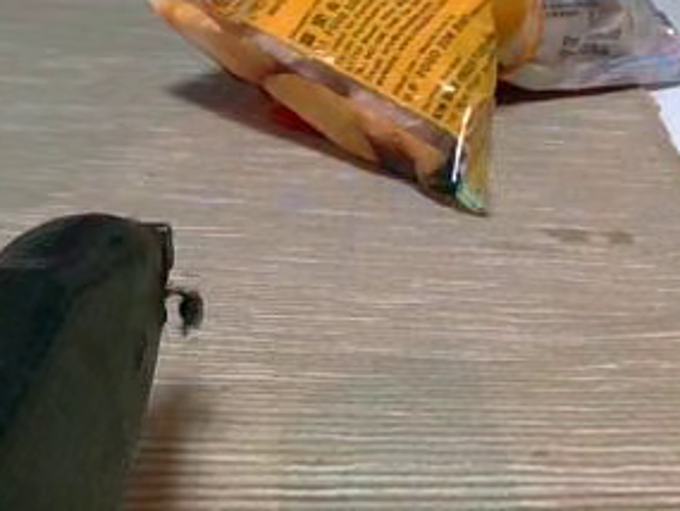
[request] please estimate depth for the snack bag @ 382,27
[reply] Its depth is about 201 mm.
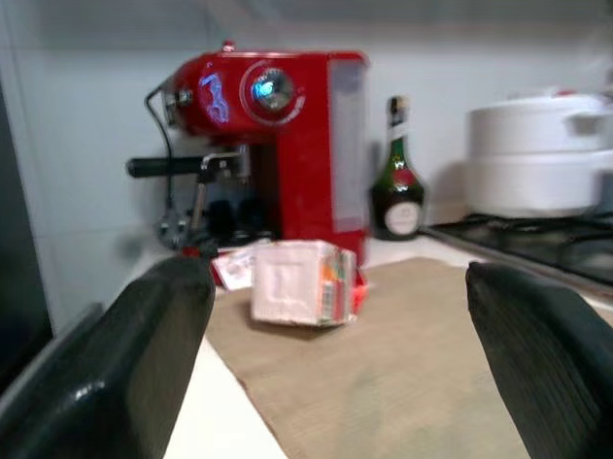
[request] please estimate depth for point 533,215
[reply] Its depth is about 581 mm.
